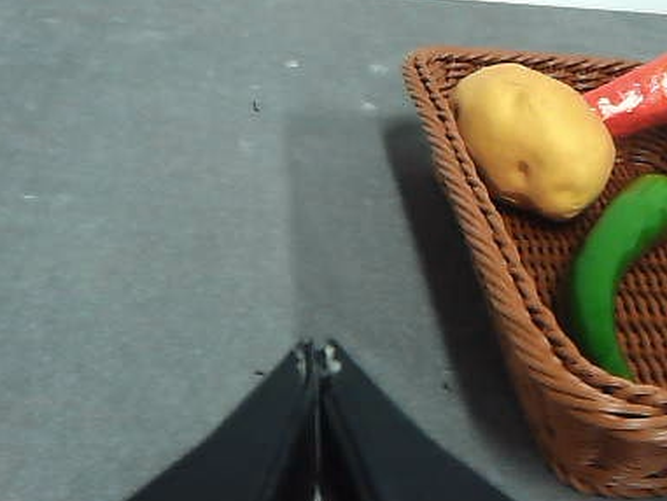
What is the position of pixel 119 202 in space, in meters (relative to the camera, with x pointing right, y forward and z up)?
(-0.105, 0.389, 0.024)

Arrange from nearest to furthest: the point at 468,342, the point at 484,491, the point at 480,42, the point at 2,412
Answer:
the point at 484,491, the point at 2,412, the point at 468,342, the point at 480,42

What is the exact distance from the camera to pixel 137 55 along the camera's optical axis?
1.810 ft

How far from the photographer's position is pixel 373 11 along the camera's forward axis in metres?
0.694

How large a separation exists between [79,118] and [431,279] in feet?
0.764

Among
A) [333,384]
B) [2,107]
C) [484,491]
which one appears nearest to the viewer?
[484,491]

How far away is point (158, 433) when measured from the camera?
27.6 centimetres

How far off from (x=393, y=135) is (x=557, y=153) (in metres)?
0.140

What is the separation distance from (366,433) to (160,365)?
21.6 centimetres

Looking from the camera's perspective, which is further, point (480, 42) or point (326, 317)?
point (480, 42)

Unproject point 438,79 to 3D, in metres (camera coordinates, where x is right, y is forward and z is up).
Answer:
(0.059, 0.446, 0.097)

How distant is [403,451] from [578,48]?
25.33 inches

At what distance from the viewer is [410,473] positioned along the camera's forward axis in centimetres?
8.8

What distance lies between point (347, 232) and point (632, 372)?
0.150 m

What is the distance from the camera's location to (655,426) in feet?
0.731

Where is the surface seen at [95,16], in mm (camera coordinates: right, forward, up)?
(-185, 607, 182)

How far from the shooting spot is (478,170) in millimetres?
393

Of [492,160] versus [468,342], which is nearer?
[468,342]

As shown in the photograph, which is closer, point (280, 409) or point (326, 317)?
point (280, 409)

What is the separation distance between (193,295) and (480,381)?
0.123 m

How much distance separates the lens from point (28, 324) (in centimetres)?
31.0

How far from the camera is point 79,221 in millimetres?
372

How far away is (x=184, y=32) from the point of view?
0.601 m
